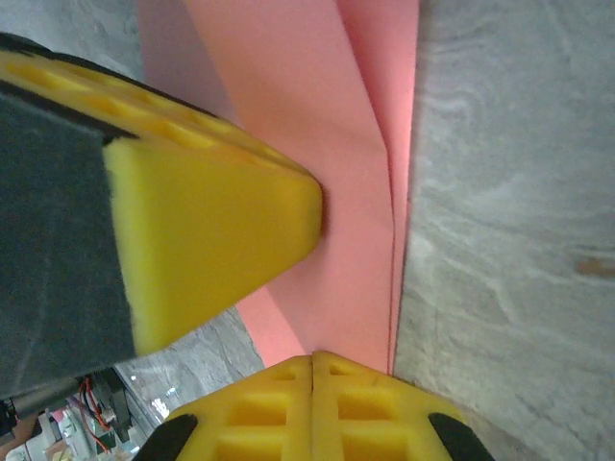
In this image, the depth of the spot at (426, 54) is roughly 0.055 m.
In this image, the depth of the spot at (401, 168) is roughly 0.063 m.
In this image, the depth of the spot at (281, 144) is roughly 0.082 m.
In this image, the depth of the spot at (359, 416) is roughly 0.072 m.
In this image, the depth of the spot at (525, 160) is roughly 0.050 m.
In this image, the depth of the spot at (577, 285) is roughly 0.050 m.
Measured from the camera, the spot at (296, 348) is 0.099 m away.
